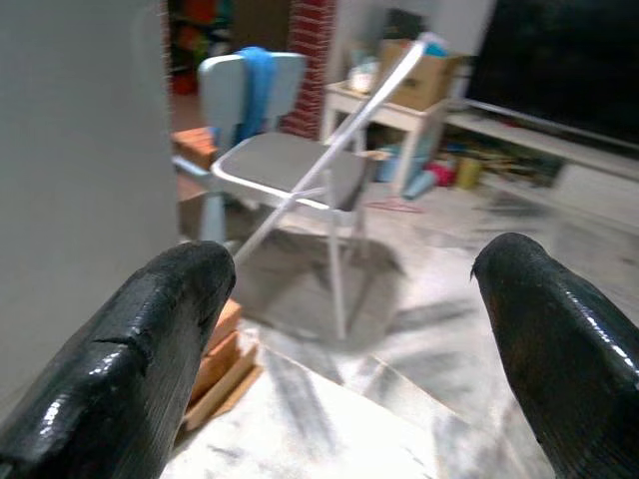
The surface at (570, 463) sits 2.6 inches from the camera.
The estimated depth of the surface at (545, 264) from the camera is 3.1 inches.
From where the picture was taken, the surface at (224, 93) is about 40.9 inches away.
